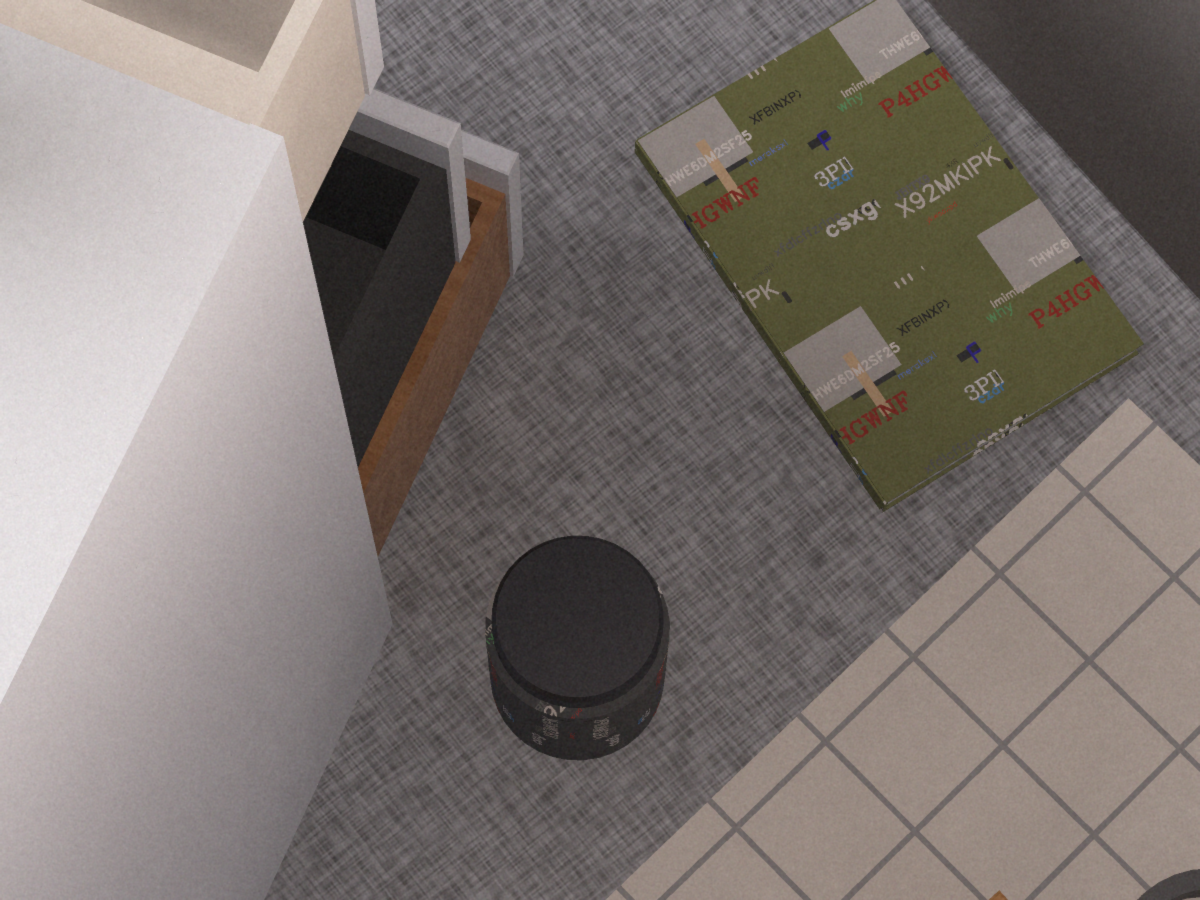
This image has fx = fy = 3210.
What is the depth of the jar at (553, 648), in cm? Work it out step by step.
True size ~ 8.0 cm
Opposite edges: (487, 648), (667, 648)
Apparent size = 667 - 487 = 180 px
Distance = focal length * true size / apparent size = 3210 * 8.0 / 180 = 142.7 cm
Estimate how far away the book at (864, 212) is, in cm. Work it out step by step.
True size ~ 22.5 cm
Opposite edges: (764, 65), (1014, 430)
Apparent size = sqrt((1014 - 764)**2 + (430 - 65)**2) = 442 px
Distance = focal length * true size / apparent size = 3210 * 22.5 / 442 = 163.4 cm
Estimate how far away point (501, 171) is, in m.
1.452
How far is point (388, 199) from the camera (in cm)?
135.9
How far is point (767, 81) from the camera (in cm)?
160.7
